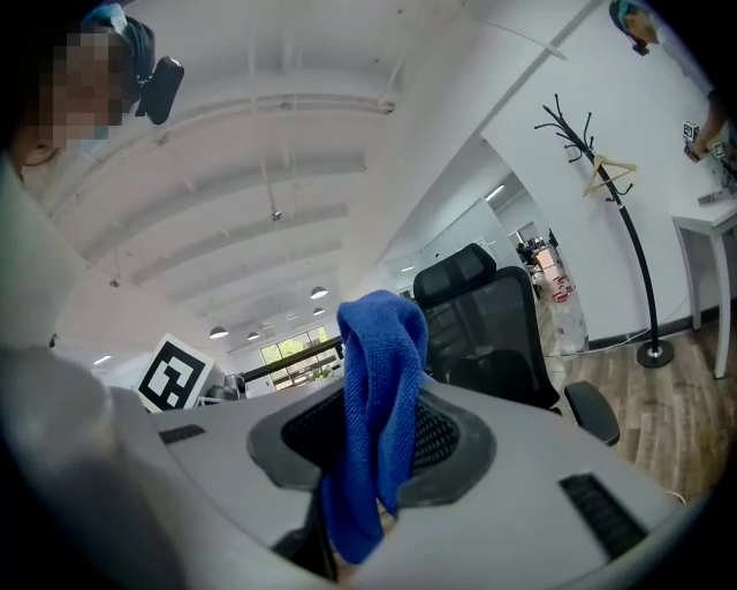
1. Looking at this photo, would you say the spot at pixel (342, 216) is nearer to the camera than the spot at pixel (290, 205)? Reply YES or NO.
NO
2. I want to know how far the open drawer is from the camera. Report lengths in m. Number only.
Open drawer not found
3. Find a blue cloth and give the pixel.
(380, 346)
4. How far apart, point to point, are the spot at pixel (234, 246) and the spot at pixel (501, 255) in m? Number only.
5.72
